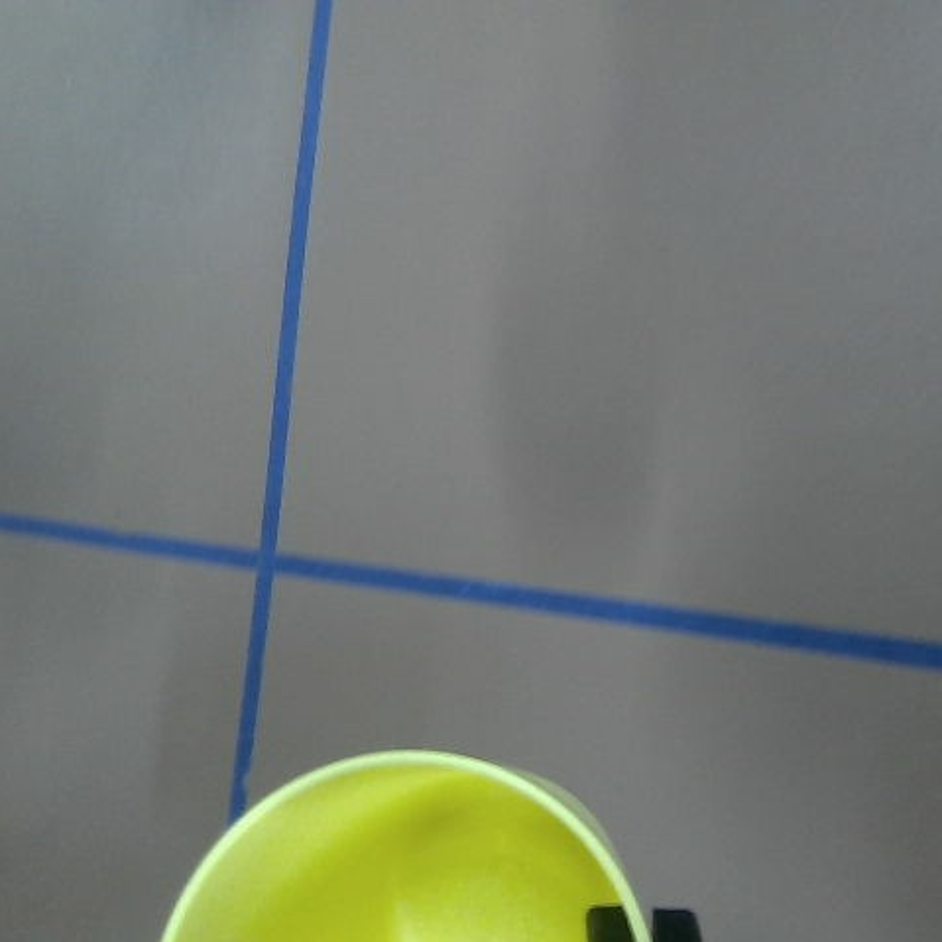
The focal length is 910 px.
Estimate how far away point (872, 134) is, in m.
0.373
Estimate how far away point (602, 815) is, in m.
0.384
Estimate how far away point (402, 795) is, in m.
0.198
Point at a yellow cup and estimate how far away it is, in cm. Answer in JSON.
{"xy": [396, 846], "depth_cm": 20.8}
